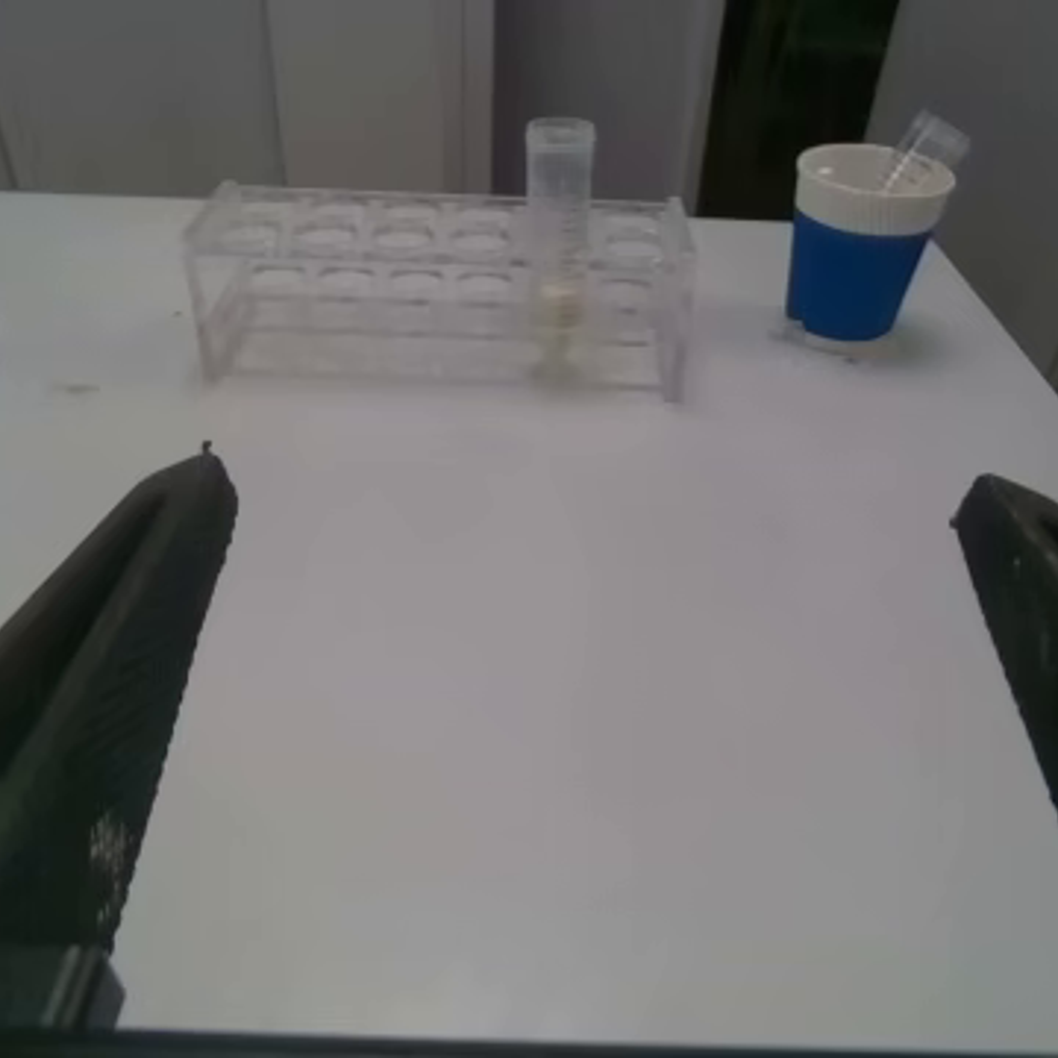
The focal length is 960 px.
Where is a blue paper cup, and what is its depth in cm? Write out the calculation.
Position in the image: (859, 230)
Endpoints: (862, 338), (878, 144)
Size in pixels = √((878 − 862)² + (338 − 144)²) = 195 px
Physical size ≈ 10.3 cm
Depth = focal length × physical size / size in pixels = 960 × 10.3 / 195 = 50.7 cm
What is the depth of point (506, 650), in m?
0.341
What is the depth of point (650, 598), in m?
0.363
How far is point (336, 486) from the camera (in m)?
0.413
